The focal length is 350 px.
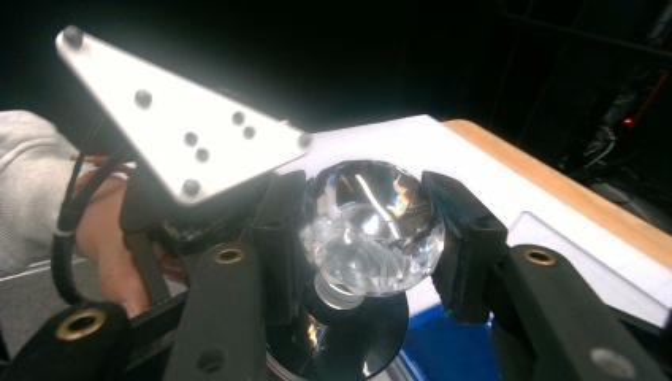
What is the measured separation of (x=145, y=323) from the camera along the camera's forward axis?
6.2 centimetres

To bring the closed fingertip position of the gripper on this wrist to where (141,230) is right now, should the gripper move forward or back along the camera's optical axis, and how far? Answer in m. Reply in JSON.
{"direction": "forward", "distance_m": 0.045}

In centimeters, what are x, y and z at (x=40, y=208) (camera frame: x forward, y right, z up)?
(20.8, -18.0, -1.1)

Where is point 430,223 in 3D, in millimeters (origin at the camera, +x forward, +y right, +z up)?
(82, 23, -8)

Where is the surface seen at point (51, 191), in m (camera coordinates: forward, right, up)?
(0.208, -0.173, -0.001)

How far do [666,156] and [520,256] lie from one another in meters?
2.031

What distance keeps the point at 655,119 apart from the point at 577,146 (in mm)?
323

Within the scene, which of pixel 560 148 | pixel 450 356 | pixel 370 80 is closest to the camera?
pixel 450 356

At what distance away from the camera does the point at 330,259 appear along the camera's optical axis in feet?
0.250

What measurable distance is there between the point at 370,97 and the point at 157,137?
1.092 meters

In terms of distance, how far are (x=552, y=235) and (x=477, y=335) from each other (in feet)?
0.296

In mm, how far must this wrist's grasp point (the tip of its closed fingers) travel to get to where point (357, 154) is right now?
382

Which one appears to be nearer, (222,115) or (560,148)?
(222,115)

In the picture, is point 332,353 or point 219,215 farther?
point 219,215

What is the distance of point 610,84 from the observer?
4.960ft

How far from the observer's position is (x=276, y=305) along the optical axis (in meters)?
0.080

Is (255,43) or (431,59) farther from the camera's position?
(431,59)

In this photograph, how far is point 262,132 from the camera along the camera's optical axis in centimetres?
13.8

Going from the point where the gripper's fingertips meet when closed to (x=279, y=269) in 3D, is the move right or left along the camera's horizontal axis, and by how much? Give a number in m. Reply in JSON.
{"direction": "left", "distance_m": 0.021}

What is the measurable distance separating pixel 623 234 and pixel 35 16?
943 millimetres

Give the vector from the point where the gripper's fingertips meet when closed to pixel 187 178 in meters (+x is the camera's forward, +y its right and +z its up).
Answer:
(0.007, -0.060, 0.011)

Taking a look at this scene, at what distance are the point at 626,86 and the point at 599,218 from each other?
155.1cm

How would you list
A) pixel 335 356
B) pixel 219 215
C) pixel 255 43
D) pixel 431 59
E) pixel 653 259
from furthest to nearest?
pixel 431 59 → pixel 255 43 → pixel 653 259 → pixel 219 215 → pixel 335 356

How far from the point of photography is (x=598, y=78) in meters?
1.254

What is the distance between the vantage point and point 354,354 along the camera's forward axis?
0.091 meters

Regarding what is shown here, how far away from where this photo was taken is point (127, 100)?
0.118 metres

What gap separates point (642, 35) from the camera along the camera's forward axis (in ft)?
4.997
